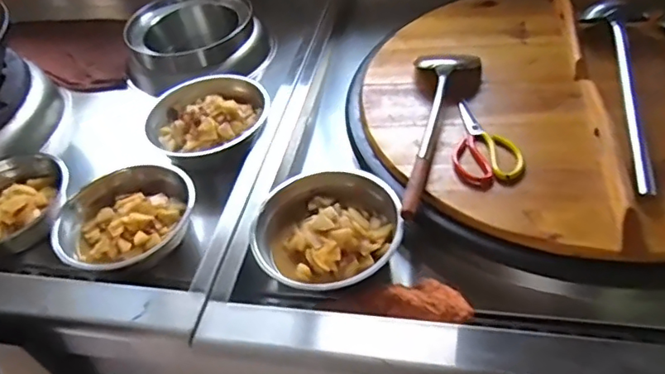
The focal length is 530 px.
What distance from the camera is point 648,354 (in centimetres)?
65.1

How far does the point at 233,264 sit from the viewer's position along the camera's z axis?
79.7cm

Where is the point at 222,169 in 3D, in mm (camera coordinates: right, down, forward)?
(-218, -35, 1056)

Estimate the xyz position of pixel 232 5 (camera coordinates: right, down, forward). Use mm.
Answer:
(-245, -447, 1307)

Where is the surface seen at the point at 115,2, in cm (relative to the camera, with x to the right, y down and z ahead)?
(-94.4, -80.1, 231.1)

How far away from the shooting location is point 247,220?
2.773 feet

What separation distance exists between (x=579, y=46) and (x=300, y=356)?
0.774 m

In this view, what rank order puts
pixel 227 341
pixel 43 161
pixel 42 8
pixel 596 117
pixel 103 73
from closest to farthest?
1. pixel 227 341
2. pixel 596 117
3. pixel 43 161
4. pixel 103 73
5. pixel 42 8

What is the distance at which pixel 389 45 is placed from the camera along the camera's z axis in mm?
1121

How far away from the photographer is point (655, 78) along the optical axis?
96.1 cm

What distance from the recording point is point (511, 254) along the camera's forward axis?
2.503 ft

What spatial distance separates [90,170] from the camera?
5.329ft

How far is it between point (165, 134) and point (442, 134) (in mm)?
554

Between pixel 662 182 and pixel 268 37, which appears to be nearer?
pixel 662 182

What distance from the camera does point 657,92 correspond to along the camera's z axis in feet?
3.072

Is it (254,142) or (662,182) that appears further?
(254,142)

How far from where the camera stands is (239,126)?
104.1cm

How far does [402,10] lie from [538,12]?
1.125 m

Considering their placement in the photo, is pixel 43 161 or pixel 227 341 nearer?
pixel 227 341

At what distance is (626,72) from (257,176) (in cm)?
65.5

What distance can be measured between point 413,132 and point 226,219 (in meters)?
0.357

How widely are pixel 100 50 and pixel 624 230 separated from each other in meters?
1.272

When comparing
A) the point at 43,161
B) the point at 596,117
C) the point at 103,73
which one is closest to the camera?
the point at 596,117
